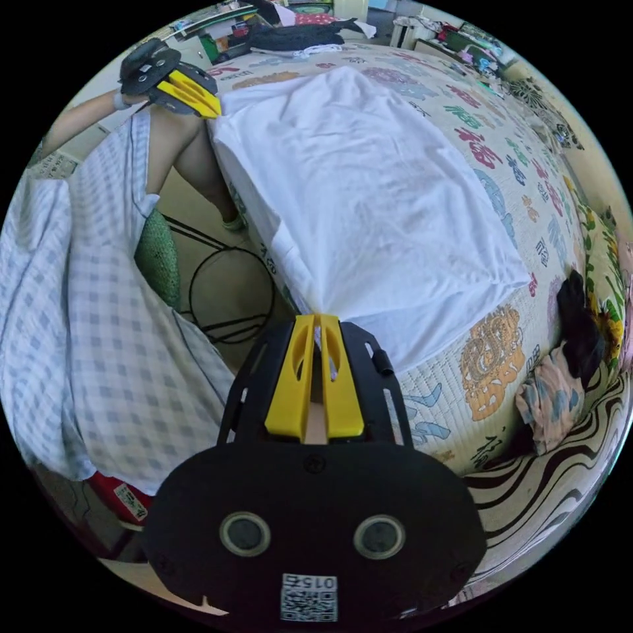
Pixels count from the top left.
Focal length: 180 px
For this image, determine the depth of the point at <385, 191>. [mm] Format: JSON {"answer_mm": 192}
Which one's further back, the point at <368, 461> or the point at <362, 166>? Format: JSON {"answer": "point at <362, 166>"}
What distance separates the point at <305, 161> from the point at <413, 298> (mm)? Format: JSON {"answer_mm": 226}
Given the point at <275, 410> and the point at <305, 161>, return the one farther from the camera. Format: JSON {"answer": "point at <305, 161>"}
